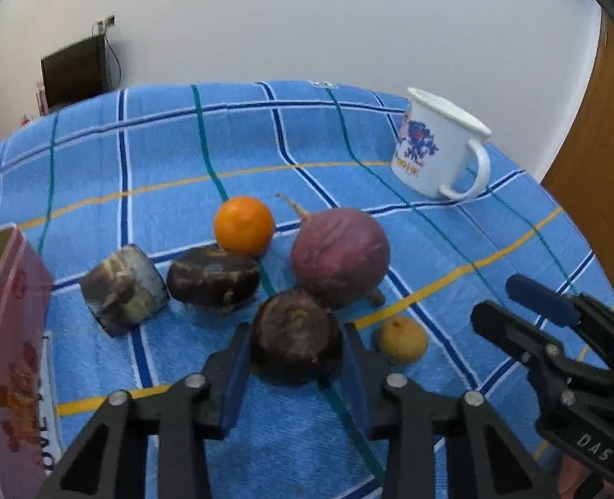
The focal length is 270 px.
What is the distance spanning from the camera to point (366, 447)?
94 mm

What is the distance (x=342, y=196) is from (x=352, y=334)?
13.8 cm

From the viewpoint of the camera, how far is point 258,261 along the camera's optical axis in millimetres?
155

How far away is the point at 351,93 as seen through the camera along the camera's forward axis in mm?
290

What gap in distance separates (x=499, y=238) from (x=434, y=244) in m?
0.120

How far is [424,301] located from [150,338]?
161 mm

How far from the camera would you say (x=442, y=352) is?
13.3 cm

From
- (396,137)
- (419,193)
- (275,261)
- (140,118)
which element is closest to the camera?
(275,261)

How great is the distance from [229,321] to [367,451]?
9.3 centimetres

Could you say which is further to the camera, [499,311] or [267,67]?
[267,67]

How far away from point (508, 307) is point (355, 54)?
1102 mm

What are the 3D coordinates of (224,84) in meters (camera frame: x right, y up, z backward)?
(-0.086, 0.178, -0.234)

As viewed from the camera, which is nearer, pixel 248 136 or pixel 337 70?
pixel 248 136

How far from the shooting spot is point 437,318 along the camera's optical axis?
148mm

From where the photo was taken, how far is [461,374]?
124 millimetres

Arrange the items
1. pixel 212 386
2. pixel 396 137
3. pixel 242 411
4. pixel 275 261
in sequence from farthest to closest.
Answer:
pixel 396 137, pixel 275 261, pixel 242 411, pixel 212 386

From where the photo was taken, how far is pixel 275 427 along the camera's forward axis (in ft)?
0.311

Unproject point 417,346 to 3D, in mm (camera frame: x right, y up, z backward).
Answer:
(55, -47, -116)

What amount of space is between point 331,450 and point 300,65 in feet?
4.048

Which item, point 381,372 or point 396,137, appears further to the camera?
point 396,137

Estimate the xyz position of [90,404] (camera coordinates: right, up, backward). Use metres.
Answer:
(-0.101, -0.071, -0.076)

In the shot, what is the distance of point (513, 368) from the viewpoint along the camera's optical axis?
0.405ft

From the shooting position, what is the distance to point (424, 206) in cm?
23.8
